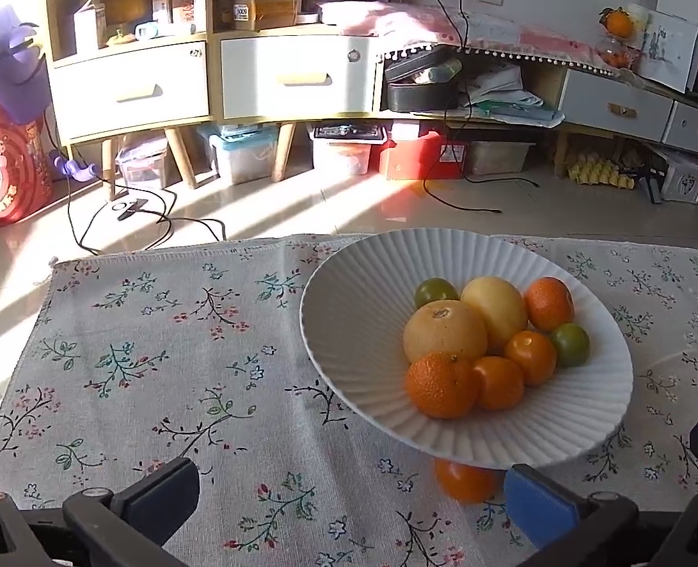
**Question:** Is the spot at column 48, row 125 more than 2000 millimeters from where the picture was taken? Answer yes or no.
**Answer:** No

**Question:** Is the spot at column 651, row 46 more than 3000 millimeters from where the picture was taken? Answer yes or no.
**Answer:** No

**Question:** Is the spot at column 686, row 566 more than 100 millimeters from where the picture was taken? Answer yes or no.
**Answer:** No

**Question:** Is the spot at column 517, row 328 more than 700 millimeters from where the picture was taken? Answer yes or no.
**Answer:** No

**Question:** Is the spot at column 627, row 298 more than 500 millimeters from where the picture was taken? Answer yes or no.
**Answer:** No

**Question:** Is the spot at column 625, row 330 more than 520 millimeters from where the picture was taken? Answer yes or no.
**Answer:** No

